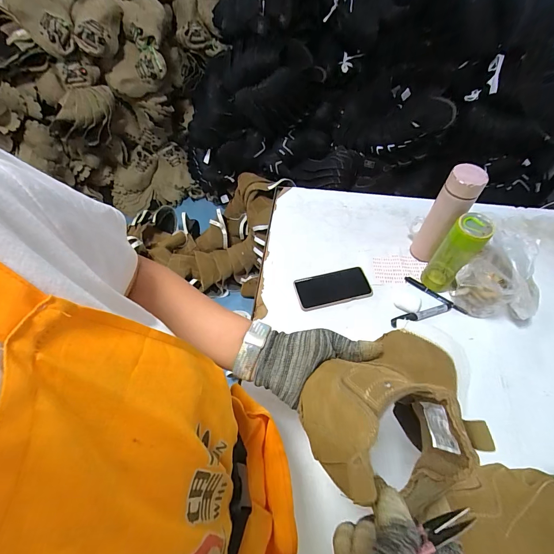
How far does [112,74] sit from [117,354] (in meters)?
2.044

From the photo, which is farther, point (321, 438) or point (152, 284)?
point (152, 284)

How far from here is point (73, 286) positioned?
194mm

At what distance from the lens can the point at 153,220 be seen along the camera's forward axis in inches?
67.71

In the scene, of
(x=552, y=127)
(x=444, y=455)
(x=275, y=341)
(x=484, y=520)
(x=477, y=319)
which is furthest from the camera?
(x=552, y=127)

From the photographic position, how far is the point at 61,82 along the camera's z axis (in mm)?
1646

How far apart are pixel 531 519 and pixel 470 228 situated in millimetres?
438

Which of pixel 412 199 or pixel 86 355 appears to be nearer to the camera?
pixel 86 355

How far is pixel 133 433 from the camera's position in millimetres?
200

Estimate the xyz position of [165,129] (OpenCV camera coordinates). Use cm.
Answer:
(-64.1, -84.6, 186.1)

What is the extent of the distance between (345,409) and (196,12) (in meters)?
2.109

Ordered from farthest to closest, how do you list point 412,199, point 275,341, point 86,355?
point 412,199 → point 275,341 → point 86,355

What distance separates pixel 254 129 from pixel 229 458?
1.686 m

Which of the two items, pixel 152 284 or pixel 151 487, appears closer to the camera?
pixel 151 487

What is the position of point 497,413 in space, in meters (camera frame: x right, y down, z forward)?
(0.416, 0.258, 0.610)

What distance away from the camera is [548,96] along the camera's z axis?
1.396 meters

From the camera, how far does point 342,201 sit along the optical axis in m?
0.900

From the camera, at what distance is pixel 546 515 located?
0.383 metres

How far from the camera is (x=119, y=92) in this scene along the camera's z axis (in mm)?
1735

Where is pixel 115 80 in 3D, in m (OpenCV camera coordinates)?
(-0.858, -1.043, 1.721)

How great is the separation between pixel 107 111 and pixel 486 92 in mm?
1830

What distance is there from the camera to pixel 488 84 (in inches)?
56.70

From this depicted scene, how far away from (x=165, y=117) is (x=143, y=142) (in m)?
0.244
